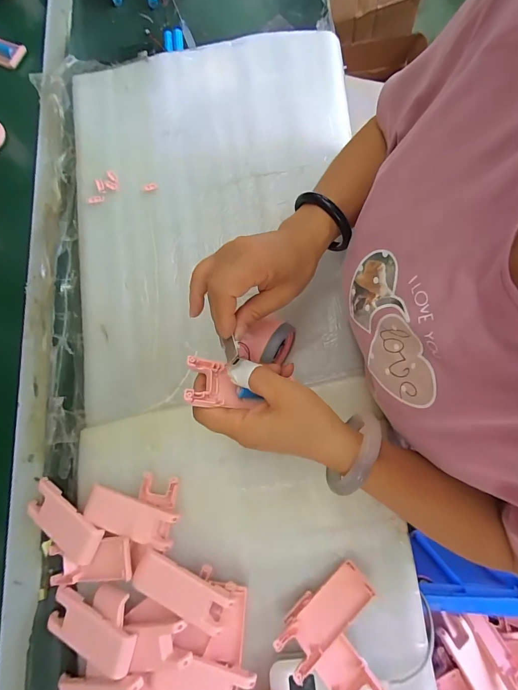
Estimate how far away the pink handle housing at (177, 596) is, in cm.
33.4
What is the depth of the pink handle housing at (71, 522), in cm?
35.9
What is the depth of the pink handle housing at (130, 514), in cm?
35.5
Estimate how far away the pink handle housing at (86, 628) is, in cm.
33.2
